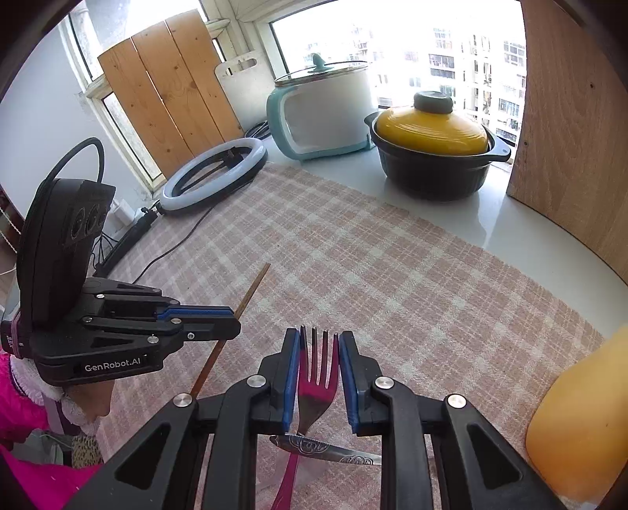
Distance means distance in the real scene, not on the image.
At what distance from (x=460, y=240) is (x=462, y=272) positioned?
4.2 centimetres

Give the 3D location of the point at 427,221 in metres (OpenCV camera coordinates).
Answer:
(0.126, -0.058, 0.249)

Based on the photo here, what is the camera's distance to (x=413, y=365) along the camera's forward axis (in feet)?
0.558

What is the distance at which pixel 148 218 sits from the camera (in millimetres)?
410

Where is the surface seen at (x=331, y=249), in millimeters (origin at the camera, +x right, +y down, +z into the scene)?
(16, -25, 258)

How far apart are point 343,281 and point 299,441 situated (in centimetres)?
15.2

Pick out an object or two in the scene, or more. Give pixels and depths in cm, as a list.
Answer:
- fork (318, 385): 12.7 cm

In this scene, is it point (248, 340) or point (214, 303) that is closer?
point (248, 340)

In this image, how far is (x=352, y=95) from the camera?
0.291 metres

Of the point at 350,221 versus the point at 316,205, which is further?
the point at 316,205

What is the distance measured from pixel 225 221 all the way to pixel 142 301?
8.80 inches

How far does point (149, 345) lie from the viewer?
3.91 inches

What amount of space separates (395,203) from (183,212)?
1.165ft

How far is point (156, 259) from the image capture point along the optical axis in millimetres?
326

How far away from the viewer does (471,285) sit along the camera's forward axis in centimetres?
19.3

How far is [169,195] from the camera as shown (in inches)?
16.52

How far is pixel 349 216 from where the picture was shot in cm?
28.2
